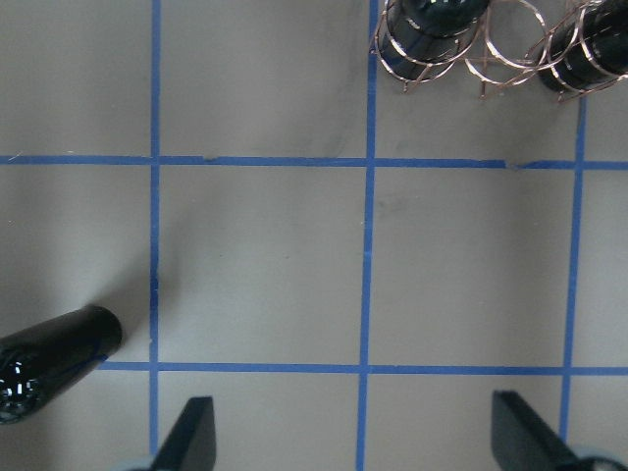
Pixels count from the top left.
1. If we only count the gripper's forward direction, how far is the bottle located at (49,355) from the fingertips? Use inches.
Around 9.8 inches.
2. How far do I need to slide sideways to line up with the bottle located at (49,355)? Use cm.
25.7 centimetres left.
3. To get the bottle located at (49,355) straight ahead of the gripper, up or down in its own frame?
Down.
